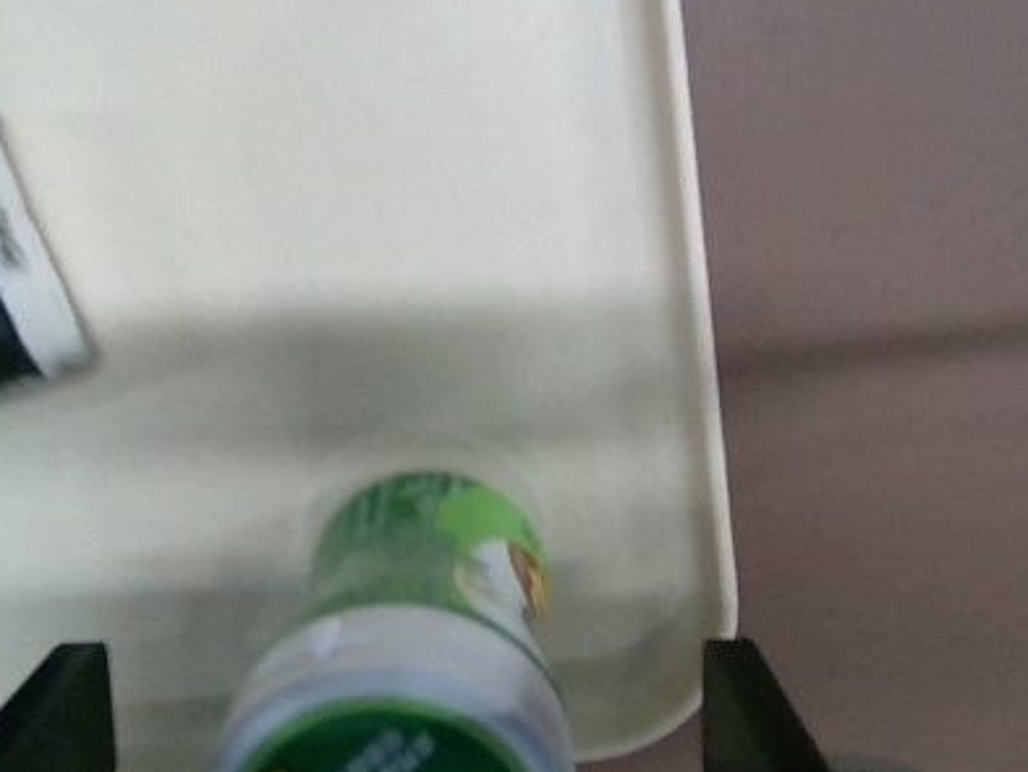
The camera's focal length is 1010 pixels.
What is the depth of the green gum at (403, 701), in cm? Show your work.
Real size ~ 4.7 cm
Opposite edges: (234, 701), (561, 701)
Apparent size = 561 - 234 = 327 px
Depth = focal length * real size / apparent size = 1010 * 4.7 / 327 = 14.5 cm
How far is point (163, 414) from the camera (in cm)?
21.7
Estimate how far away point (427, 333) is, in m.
0.212
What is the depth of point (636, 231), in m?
0.206
